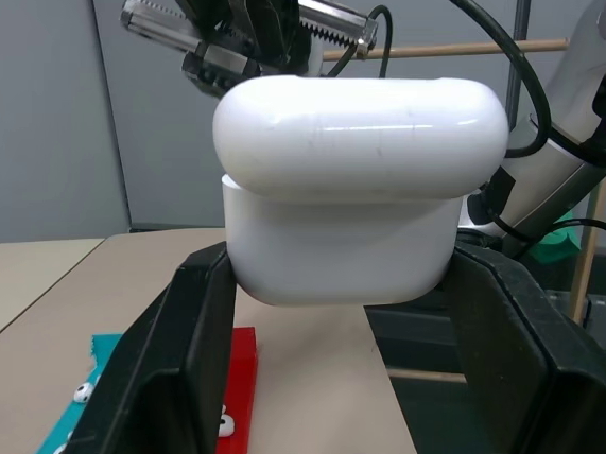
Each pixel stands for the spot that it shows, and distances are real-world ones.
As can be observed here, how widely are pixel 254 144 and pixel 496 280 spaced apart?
0.161ft

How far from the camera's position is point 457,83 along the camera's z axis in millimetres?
72

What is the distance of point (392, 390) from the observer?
317 mm

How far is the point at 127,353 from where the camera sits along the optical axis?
0.063 meters

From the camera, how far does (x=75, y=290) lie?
1.636ft

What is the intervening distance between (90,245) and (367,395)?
51.3cm

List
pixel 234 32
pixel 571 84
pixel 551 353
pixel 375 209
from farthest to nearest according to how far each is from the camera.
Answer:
1. pixel 571 84
2. pixel 234 32
3. pixel 375 209
4. pixel 551 353

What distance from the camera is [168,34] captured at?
0.563ft

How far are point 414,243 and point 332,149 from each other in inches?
1.19

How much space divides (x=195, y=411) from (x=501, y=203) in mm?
303

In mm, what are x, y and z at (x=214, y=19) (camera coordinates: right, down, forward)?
(-36, -85, 170)

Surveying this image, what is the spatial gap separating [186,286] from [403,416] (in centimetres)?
26.4

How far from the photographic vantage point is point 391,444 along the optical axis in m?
0.268

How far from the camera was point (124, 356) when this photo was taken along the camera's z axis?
63 millimetres

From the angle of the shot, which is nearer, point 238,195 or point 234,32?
point 238,195

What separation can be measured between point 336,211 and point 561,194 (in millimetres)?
271

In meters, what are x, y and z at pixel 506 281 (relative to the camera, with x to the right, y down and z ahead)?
(0.036, 0.010, 0.074)

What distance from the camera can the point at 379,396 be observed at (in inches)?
12.25

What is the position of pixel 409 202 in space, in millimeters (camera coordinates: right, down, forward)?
(19, -5, 78)

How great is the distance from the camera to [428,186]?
0.072m

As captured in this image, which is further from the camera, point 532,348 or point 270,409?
point 270,409

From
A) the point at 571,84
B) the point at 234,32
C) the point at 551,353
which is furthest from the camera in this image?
the point at 571,84

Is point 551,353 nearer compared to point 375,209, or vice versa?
point 551,353
